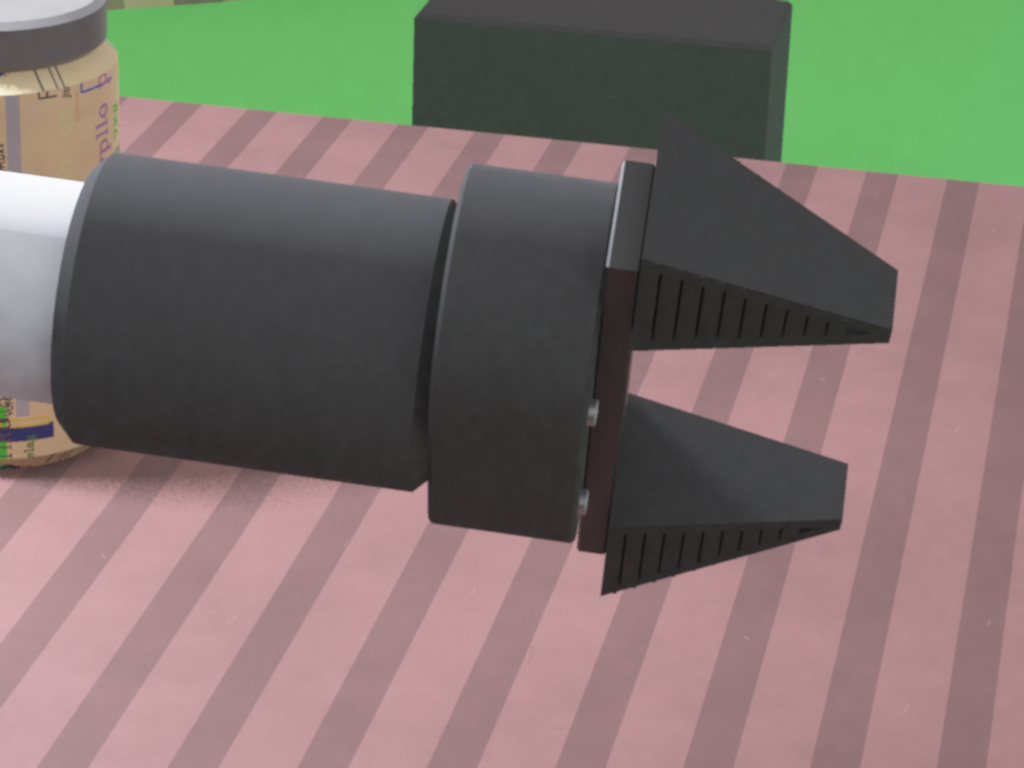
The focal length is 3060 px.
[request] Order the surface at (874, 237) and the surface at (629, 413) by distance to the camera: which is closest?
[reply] The surface at (629, 413)
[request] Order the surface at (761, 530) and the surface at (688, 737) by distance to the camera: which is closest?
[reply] The surface at (761, 530)
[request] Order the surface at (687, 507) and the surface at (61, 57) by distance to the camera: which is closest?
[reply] The surface at (687, 507)
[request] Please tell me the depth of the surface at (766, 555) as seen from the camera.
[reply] 88.5cm
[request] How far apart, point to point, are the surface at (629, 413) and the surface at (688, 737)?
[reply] 19.9cm
